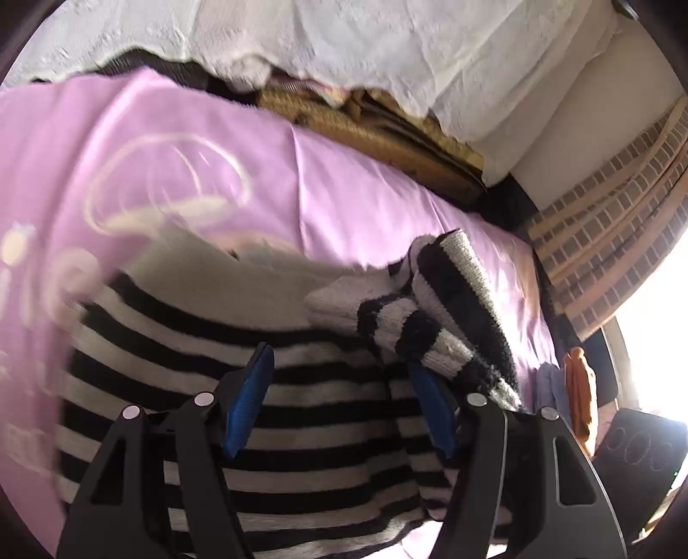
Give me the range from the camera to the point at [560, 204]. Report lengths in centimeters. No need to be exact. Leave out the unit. 55
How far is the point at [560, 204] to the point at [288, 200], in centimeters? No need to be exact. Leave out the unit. 78
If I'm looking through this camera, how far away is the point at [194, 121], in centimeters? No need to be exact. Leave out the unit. 22
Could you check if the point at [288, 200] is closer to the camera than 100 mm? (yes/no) No.
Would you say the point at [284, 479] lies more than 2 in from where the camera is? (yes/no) Yes.
